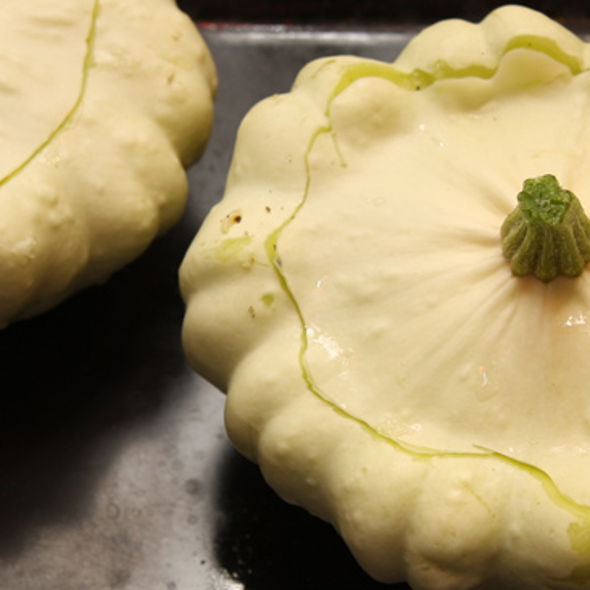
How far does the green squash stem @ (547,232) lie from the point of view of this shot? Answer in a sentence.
From the viewpoint of this photo, the green squash stem @ (547,232) is 36.1 centimetres away.
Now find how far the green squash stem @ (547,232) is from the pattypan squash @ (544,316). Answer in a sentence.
A string stretched from the pattypan squash @ (544,316) to the green squash stem @ (547,232) would measure 2.2 centimetres.
